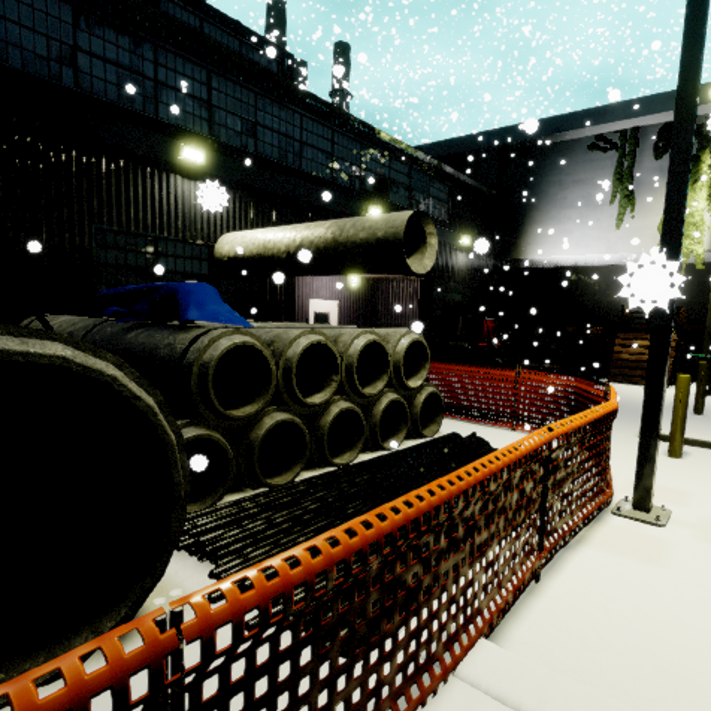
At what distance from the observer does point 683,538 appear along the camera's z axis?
4364 mm

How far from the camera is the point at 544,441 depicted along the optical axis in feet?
11.0

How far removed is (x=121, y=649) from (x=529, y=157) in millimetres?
24582

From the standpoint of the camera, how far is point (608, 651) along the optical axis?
2.79 metres

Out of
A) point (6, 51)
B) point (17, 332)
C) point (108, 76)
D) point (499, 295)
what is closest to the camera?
point (17, 332)

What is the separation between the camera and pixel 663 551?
4.08 m

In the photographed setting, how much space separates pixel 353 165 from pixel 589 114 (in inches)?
446

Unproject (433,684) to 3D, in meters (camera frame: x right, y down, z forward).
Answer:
(0.40, 1.66, 2.30)

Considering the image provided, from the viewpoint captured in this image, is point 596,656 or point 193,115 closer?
point 596,656

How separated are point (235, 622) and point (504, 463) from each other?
76.2 inches

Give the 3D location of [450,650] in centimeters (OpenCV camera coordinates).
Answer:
(52, 159, 247)

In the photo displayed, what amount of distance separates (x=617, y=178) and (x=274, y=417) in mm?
19926

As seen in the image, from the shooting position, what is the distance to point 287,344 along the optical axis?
5769mm

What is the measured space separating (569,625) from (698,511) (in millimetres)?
3115

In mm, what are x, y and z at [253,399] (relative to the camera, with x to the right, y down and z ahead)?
(-1143, 514, 5538)

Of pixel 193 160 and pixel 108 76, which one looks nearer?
pixel 108 76

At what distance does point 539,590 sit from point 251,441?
3.32 m

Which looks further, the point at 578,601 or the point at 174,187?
the point at 174,187

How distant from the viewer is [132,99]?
10.0 m

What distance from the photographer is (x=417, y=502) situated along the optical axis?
2.13 meters

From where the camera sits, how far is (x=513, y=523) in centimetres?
313

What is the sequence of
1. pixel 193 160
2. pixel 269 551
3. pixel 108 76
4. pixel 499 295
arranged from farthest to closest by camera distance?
pixel 499 295 → pixel 193 160 → pixel 108 76 → pixel 269 551

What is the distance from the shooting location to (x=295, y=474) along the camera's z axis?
587 cm
